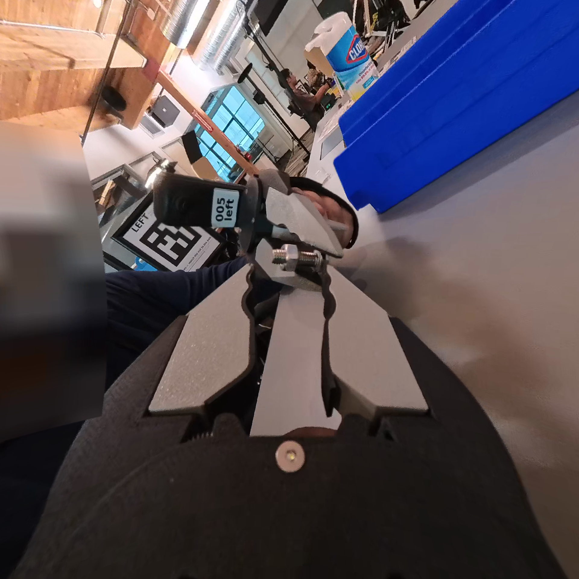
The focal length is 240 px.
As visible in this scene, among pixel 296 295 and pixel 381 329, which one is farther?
pixel 296 295

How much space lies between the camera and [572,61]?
208 millimetres

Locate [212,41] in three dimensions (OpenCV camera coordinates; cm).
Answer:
(-147.3, -471.9, 462.7)

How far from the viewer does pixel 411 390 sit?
0.067 m

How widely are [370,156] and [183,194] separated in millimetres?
209

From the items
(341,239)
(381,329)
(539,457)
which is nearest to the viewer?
(381,329)

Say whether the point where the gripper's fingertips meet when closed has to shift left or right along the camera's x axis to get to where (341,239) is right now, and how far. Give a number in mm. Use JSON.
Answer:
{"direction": "right", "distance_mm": 55}

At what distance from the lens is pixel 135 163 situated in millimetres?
4403

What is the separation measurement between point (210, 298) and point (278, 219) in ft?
0.356

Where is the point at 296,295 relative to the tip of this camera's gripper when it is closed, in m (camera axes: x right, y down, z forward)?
(0.012, 0.023, 0.218)

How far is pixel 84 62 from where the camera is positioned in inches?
121.25

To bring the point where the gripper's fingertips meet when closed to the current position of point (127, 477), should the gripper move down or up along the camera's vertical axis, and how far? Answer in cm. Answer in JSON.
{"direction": "down", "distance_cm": 5.3}

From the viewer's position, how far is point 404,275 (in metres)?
0.240

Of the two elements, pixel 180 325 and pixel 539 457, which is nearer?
pixel 180 325

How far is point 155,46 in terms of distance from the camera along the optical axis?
3.777 m

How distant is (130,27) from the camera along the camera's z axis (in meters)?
3.608

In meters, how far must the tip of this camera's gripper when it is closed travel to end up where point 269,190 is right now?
0.091

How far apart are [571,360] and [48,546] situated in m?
0.203

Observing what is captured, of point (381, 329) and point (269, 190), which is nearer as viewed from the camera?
point (381, 329)

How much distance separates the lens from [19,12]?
2.500m

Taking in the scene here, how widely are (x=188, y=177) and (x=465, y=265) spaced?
250 mm

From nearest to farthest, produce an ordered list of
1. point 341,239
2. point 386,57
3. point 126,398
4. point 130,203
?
point 126,398, point 341,239, point 386,57, point 130,203

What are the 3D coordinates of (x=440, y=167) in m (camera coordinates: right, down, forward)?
(0.176, -0.142, 0.283)

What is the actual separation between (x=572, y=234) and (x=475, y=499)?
7.94 inches

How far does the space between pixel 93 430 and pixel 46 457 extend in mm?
352

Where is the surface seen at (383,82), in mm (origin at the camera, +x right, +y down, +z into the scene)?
(148, -327, 383)

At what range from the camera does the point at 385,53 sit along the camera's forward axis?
4.043 ft
